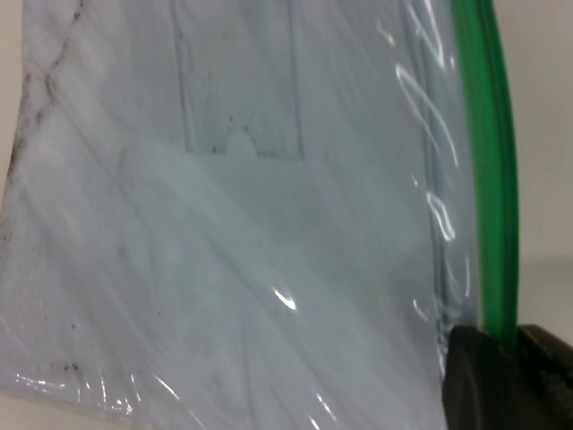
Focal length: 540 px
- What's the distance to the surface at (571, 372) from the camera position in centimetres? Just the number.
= 10.1
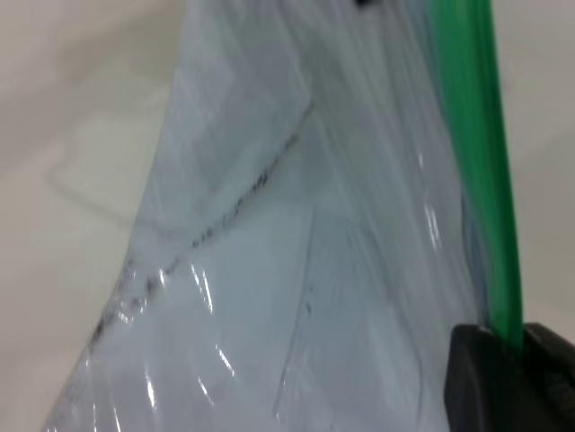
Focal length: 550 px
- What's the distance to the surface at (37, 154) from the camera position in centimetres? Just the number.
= 31.7
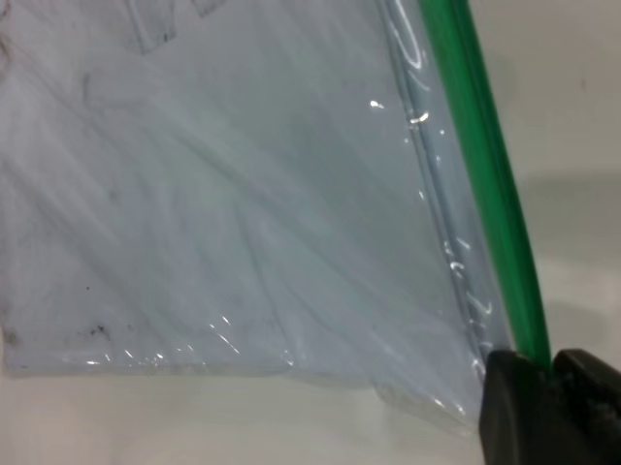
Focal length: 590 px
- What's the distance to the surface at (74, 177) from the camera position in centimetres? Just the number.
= 23.9
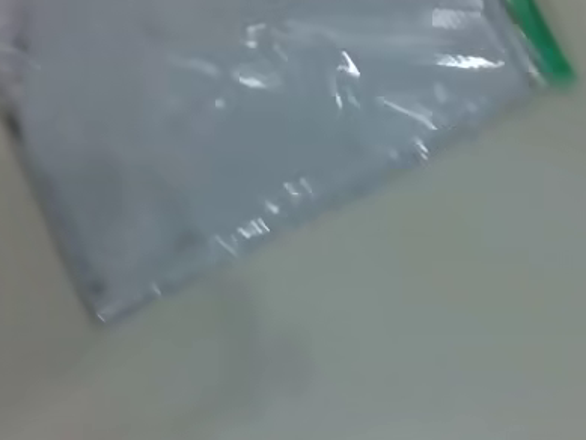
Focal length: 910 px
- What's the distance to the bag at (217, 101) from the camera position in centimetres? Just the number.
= 42.6
